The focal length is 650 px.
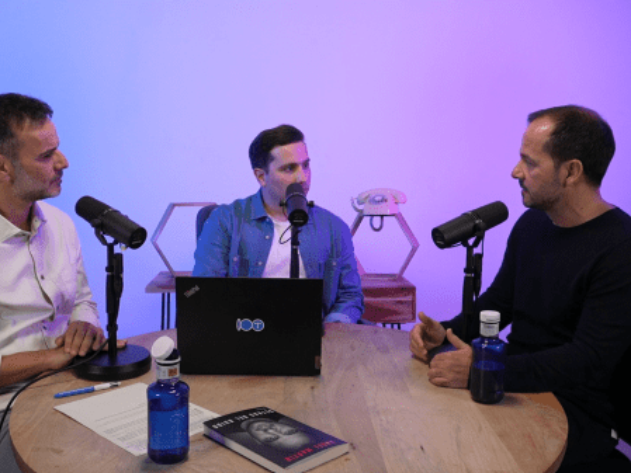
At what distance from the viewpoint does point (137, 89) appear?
3.81 m

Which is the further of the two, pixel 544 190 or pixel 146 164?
pixel 146 164

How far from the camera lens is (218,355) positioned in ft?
5.21

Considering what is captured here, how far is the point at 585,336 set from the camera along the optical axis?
1.68m

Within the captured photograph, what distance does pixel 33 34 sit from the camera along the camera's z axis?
3.70 m

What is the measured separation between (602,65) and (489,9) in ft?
2.46

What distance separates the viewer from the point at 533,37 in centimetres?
390

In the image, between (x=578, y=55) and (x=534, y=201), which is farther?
(x=578, y=55)

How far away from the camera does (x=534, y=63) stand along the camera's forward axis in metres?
3.91

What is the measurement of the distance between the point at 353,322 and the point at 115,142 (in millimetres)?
2071

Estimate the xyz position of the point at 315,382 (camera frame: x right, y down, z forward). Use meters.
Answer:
(0.00, 0.35, 1.57)

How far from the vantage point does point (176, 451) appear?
3.71ft

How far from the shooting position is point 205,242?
8.54ft

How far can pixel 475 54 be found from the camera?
12.8 feet

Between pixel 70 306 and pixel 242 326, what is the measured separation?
2.27 ft

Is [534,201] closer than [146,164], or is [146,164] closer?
[534,201]

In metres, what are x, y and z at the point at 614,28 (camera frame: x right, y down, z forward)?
(1.76, -1.22, 3.90)

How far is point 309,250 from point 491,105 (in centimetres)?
188

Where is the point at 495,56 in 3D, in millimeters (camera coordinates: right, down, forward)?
(1064, -1065, 3902)

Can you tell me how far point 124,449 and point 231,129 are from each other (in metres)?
2.88

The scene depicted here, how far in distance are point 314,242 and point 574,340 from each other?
1187 mm
